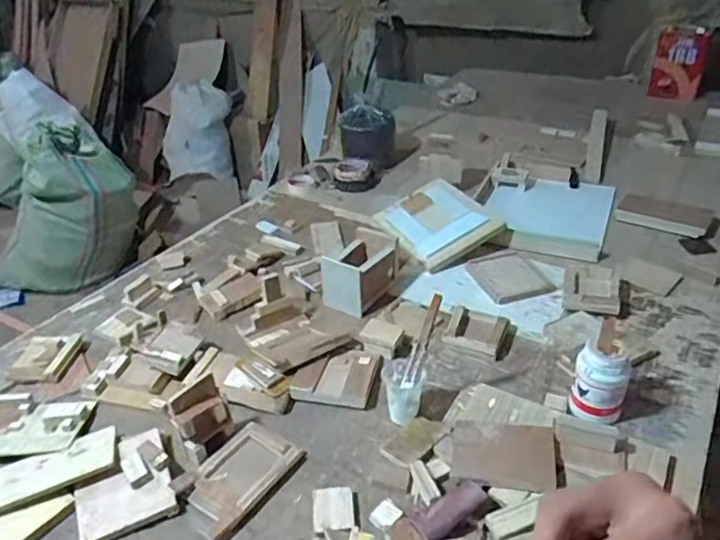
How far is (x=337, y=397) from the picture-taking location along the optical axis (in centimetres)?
99.2

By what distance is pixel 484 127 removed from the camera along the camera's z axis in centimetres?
207.1

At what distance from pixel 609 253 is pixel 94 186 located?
6.888 feet

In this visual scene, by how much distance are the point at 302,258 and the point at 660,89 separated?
61.49 inches

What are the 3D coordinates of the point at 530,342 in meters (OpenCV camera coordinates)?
(0.326, 0.139, 1.111)

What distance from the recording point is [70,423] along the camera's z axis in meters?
0.966

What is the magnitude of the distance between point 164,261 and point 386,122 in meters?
0.816

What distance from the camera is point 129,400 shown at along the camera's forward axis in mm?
1025

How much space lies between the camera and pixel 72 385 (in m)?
1.074

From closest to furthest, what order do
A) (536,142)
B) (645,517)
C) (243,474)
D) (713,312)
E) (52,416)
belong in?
1. (645,517)
2. (243,474)
3. (52,416)
4. (713,312)
5. (536,142)

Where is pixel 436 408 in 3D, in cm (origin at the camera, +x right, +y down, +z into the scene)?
(13.2, 23.8, 100.0)

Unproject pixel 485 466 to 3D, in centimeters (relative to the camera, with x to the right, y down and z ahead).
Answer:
(18.5, 28.9, 85.4)

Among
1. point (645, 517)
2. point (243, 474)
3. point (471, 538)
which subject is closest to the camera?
point (645, 517)

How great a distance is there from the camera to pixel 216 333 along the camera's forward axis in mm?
1199

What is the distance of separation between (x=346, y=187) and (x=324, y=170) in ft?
0.580

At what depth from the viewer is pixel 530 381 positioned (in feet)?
3.358

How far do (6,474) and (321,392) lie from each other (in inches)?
19.60

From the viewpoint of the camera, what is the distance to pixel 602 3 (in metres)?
2.272

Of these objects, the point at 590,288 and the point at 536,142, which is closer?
the point at 590,288

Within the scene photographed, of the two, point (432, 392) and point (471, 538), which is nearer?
point (471, 538)

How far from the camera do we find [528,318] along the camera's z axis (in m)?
1.176

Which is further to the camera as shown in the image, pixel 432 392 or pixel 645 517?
pixel 432 392

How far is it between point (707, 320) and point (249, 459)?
90.9 cm
